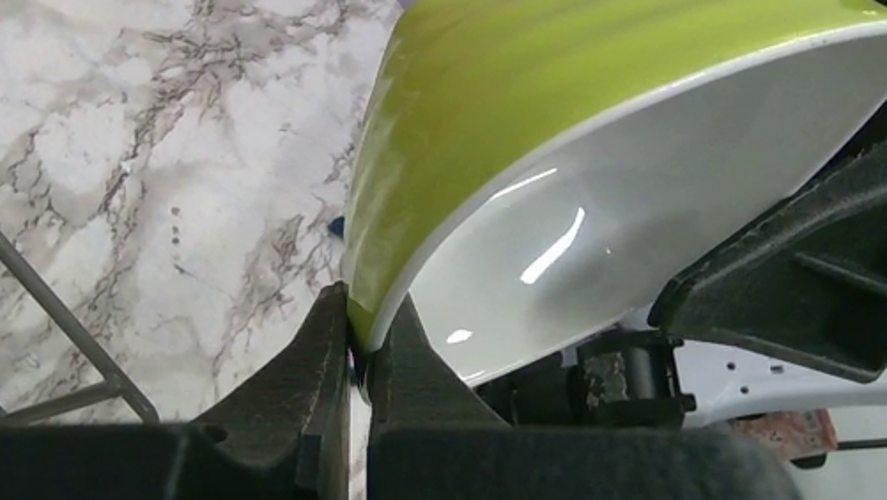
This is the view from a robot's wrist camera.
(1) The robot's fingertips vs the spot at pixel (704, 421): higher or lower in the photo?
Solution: Higher
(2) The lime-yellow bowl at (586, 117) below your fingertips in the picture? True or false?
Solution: False
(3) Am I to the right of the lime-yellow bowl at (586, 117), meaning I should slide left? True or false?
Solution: False
